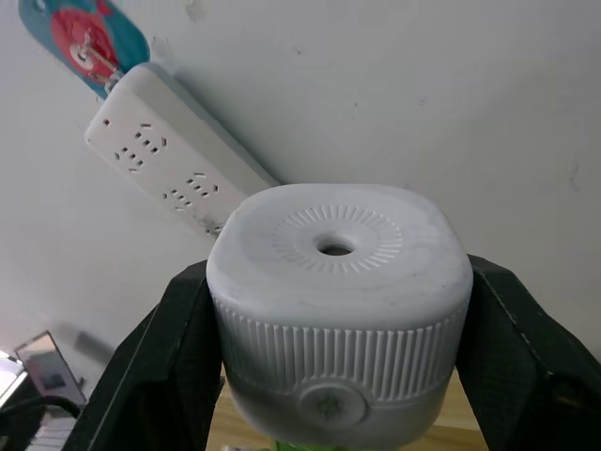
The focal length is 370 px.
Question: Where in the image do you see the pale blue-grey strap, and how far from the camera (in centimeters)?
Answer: I can't find the pale blue-grey strap in this picture.

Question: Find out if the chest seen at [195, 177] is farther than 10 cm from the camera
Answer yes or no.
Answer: No chest in view, so I can't say.

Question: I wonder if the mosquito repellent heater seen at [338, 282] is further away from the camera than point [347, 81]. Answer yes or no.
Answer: no

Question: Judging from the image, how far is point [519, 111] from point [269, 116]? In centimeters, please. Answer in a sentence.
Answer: As the crow flies, point [519, 111] to point [269, 116] is 13.7 cm.

